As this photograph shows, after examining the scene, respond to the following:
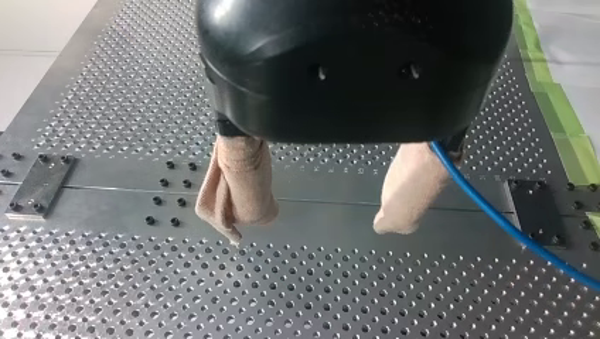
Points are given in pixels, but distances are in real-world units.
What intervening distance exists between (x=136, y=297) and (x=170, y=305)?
0.040m

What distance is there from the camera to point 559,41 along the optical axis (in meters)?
0.785

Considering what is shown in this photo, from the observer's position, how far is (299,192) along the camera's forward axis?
22.16 inches

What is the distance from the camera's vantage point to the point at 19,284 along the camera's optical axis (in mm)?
480

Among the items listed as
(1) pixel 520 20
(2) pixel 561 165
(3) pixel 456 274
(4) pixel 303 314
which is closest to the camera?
(4) pixel 303 314

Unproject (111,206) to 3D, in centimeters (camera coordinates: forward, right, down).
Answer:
(54.7, -24.6, 3.1)

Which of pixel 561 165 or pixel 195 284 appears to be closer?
pixel 195 284

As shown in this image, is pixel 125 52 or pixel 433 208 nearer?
pixel 433 208

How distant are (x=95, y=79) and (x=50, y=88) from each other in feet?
0.230

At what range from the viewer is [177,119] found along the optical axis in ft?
2.131

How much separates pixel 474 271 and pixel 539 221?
116 millimetres

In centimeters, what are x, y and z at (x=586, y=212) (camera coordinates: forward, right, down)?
(54.5, 35.6, 3.8)

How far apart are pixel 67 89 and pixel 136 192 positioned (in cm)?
26.3

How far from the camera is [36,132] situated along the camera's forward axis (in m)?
0.630

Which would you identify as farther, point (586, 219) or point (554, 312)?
point (586, 219)

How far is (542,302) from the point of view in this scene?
0.468 meters

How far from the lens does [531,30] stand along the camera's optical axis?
80.3 cm

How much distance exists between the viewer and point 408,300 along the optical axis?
18.52 inches

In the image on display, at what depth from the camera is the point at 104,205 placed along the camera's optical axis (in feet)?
1.800

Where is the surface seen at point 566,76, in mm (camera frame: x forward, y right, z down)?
(718, 436, -177)

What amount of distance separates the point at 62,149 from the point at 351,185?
1.343 feet

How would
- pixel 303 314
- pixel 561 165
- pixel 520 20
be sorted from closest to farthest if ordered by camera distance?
1. pixel 303 314
2. pixel 561 165
3. pixel 520 20

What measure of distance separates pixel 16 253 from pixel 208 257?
0.226 m
